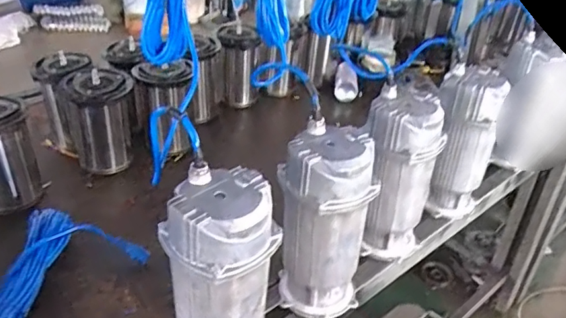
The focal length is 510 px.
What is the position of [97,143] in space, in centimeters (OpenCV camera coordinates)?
(-41.0, -3.4, 112.7)

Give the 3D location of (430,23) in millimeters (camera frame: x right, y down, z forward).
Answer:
(552, -508, 1905)

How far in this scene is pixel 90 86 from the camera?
1067mm

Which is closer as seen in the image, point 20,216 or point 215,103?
point 20,216

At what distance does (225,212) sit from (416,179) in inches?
16.09

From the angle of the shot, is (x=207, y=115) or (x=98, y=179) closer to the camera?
(x=98, y=179)

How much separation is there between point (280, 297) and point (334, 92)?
792 mm

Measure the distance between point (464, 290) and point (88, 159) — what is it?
5.185 feet

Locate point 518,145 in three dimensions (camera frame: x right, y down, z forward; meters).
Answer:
(0.579, -0.033, 1.253)

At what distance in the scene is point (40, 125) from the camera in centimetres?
131.9

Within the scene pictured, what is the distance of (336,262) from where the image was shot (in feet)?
2.517

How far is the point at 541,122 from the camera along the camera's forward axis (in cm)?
121.4

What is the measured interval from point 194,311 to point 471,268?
1.766 meters

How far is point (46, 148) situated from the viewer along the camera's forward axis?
4.078 ft

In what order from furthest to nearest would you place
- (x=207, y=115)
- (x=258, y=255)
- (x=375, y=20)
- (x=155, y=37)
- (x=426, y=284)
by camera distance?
1. (x=426, y=284)
2. (x=375, y=20)
3. (x=207, y=115)
4. (x=155, y=37)
5. (x=258, y=255)

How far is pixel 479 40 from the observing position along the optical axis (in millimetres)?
1755

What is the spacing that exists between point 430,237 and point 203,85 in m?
0.683

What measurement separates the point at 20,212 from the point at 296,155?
2.106 feet

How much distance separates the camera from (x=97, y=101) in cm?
106.2

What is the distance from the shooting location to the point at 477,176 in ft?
3.367

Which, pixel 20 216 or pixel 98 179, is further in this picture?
pixel 98 179

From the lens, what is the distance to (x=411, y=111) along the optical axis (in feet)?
2.721

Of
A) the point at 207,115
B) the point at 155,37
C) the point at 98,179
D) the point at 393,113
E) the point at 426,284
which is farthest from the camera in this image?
the point at 426,284
